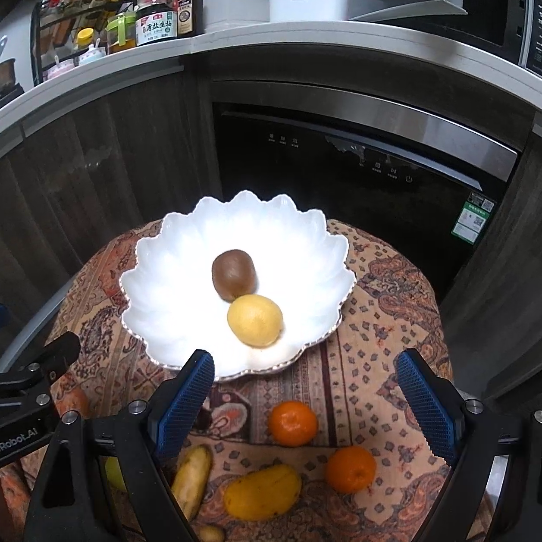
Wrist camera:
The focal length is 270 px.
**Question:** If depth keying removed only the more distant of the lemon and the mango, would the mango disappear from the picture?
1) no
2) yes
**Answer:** 1) no

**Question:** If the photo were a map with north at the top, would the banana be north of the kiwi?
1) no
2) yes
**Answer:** 1) no

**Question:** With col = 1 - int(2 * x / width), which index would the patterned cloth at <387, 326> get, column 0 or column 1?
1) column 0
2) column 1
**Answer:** 1) column 0

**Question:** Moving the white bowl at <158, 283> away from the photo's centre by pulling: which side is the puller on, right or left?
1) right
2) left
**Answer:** 2) left

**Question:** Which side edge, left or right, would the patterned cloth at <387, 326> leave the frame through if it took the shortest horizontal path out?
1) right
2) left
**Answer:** 1) right

